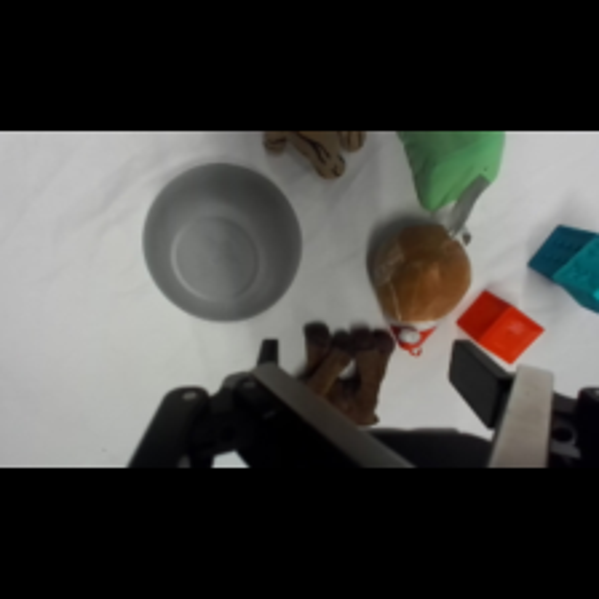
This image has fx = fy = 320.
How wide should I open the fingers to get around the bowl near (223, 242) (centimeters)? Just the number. 15.2
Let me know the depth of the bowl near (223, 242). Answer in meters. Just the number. 0.303
